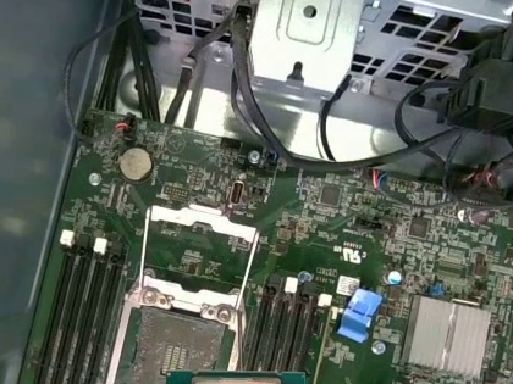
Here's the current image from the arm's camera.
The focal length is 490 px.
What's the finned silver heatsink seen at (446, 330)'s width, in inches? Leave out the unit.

1.8

